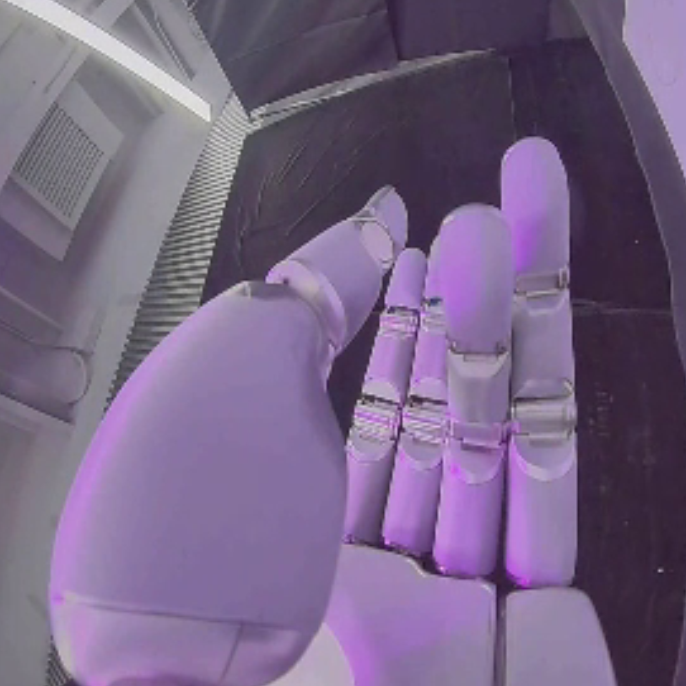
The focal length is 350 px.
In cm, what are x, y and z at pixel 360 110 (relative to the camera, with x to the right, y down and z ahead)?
(7.7, -71.2, 120.2)

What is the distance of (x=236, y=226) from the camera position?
1246 millimetres

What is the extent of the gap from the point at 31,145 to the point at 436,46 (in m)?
1.844

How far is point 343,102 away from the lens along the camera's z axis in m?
1.263

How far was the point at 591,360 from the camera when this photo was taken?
0.679 meters

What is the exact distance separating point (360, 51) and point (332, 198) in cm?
56.9

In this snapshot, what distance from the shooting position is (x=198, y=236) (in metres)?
1.334

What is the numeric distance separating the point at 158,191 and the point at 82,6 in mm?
999

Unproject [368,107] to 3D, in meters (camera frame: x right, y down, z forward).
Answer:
(0.105, -0.714, 1.190)

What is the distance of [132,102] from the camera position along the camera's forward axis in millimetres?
1650

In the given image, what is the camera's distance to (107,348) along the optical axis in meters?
1.451

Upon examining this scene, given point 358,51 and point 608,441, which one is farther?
point 358,51

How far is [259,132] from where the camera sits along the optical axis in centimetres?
143.0

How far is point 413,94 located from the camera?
1.123m

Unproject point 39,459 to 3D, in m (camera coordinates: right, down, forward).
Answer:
(-1.437, 0.449, 1.195)

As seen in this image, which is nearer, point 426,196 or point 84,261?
point 426,196

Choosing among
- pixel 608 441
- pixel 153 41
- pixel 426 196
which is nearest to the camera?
pixel 608 441

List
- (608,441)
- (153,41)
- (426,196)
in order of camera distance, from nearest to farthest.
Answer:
(608,441) → (426,196) → (153,41)

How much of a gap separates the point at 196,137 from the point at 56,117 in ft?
2.736

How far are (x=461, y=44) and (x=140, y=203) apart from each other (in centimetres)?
171.8

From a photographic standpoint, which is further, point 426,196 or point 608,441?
point 426,196

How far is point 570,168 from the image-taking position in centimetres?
81.1

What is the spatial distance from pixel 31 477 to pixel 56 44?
162.6 centimetres
